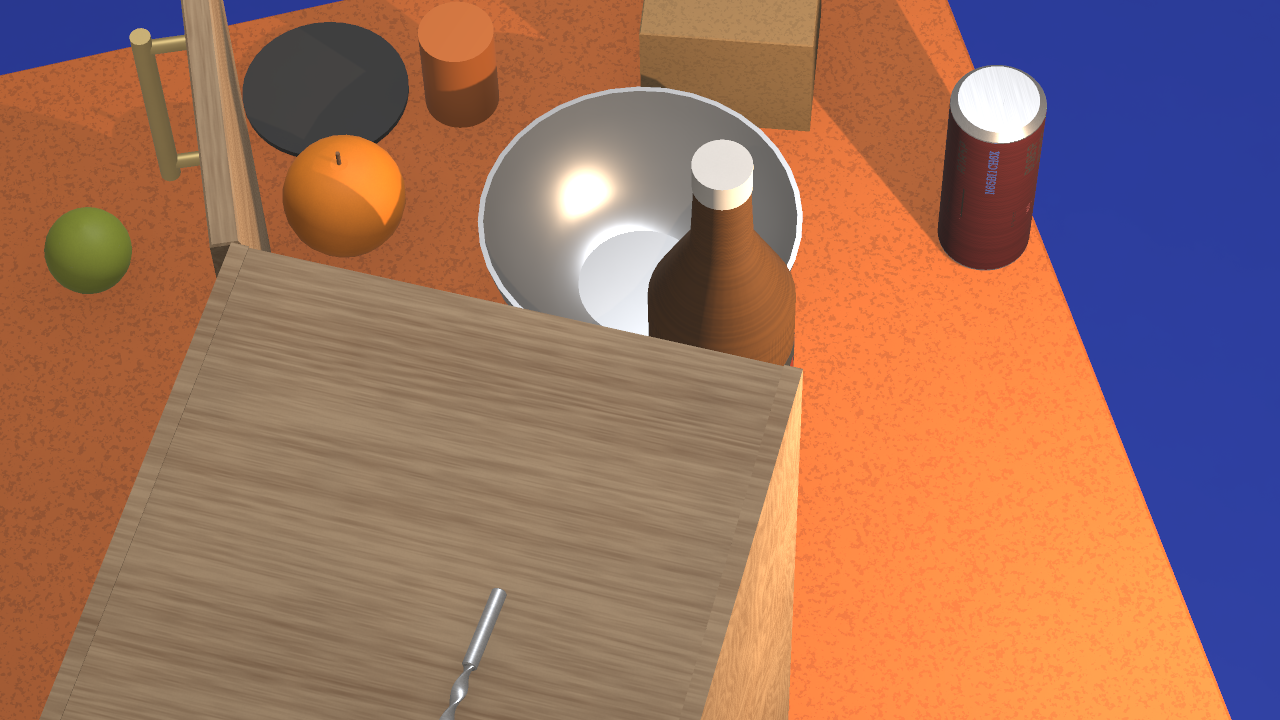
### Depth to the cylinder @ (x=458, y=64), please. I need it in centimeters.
Approx. 203 centimeters

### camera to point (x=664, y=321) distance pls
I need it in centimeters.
Approx. 178 centimeters

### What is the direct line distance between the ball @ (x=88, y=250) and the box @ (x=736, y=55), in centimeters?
Approx. 39 centimeters

